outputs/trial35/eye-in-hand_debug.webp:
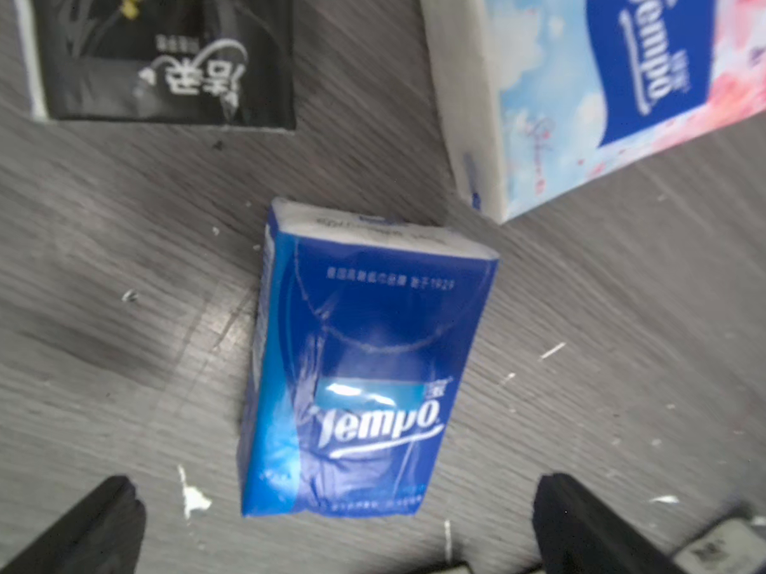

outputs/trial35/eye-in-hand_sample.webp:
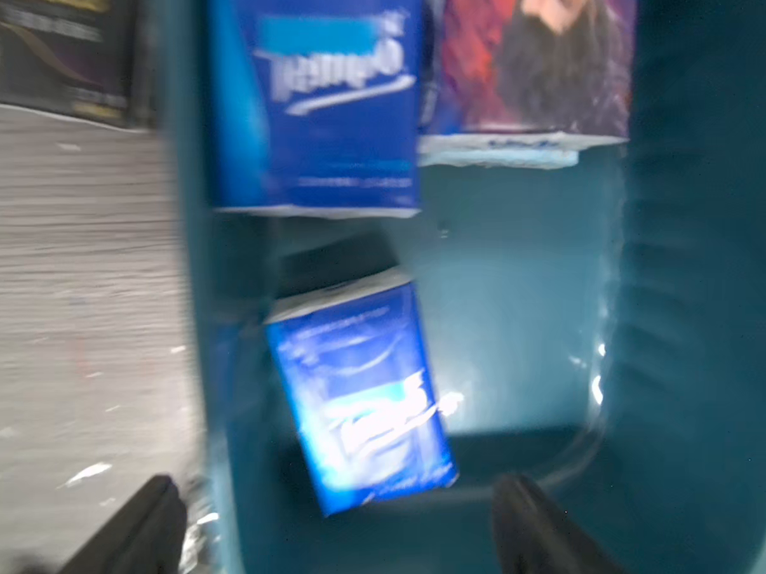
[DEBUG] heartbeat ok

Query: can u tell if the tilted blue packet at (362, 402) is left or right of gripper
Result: right
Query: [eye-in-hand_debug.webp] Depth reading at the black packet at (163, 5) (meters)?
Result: 0.072
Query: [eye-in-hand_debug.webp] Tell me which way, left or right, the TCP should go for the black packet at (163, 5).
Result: left
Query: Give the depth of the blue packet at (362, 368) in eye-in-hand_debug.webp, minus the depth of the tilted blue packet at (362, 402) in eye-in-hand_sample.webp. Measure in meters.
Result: -0.050
